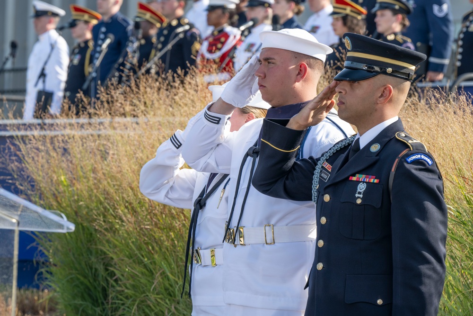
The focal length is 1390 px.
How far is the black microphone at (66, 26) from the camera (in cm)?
1907.8
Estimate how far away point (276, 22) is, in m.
15.18
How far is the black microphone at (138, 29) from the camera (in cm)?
1832.8
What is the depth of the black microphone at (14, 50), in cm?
2232.8
